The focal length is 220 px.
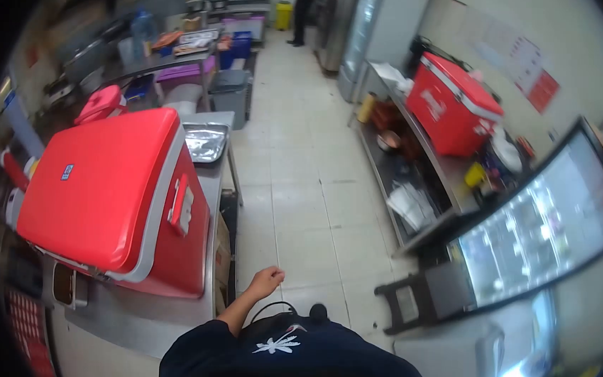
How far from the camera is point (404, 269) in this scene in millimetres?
1417

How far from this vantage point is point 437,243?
1.171 metres

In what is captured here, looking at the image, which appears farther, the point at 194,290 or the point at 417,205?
the point at 417,205

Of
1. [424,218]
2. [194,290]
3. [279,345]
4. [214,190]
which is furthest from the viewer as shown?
[424,218]

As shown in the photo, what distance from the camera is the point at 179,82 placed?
1.981m

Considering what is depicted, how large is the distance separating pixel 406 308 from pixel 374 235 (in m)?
0.631

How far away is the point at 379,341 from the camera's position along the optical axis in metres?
1.135

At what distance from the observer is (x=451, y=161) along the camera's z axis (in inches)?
38.96

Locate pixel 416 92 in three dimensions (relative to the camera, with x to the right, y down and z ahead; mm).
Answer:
(685, -587, 1095)

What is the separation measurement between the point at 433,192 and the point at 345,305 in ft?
3.291

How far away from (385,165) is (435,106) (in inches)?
31.69

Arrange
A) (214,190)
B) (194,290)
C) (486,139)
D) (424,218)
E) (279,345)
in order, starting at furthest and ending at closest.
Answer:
(424,218) > (486,139) > (214,190) > (194,290) > (279,345)

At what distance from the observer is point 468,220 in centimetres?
102.4

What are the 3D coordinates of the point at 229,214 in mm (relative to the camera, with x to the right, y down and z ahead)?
(-452, 159, 1310)

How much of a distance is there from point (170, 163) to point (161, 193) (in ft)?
0.198

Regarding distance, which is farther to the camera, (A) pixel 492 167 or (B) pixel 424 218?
(B) pixel 424 218

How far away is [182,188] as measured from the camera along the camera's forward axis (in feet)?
1.151

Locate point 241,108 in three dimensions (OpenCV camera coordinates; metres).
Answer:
(-0.559, -0.731, 1.879)

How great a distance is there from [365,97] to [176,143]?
74.91 inches

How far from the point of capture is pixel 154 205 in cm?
27.7

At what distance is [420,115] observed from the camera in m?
1.078

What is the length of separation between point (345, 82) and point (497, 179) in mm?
2026

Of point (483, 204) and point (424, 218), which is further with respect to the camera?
point (424, 218)
